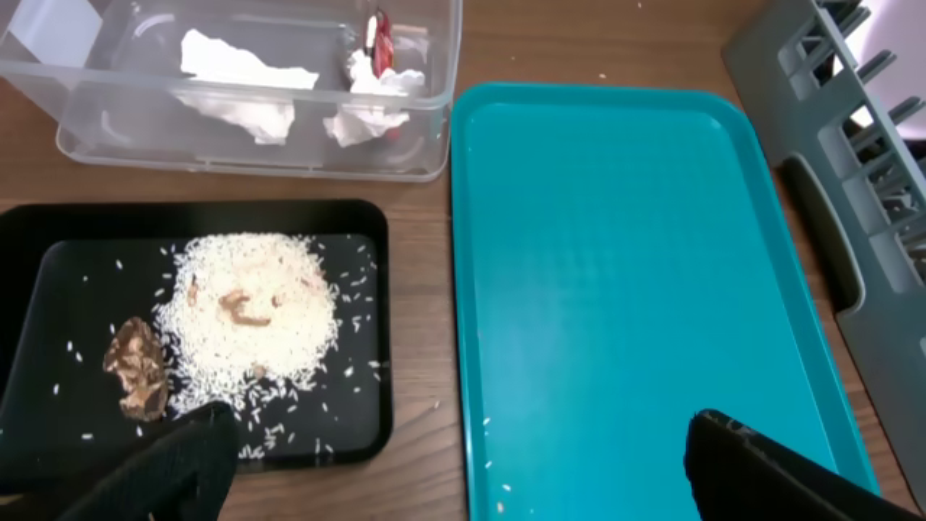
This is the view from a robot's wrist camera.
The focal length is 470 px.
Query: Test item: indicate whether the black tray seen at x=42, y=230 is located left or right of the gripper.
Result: left
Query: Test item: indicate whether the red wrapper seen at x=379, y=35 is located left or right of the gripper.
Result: left
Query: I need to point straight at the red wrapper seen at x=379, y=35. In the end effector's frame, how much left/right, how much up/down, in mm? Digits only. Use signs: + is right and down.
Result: (-74, -70)
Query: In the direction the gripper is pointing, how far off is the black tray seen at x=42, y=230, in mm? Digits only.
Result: 243
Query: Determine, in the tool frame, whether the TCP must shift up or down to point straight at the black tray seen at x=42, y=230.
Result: down
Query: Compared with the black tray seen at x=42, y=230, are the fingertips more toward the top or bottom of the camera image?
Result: bottom
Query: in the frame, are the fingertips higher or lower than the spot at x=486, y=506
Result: higher
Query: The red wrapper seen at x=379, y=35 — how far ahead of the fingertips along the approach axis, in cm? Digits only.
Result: 38.1
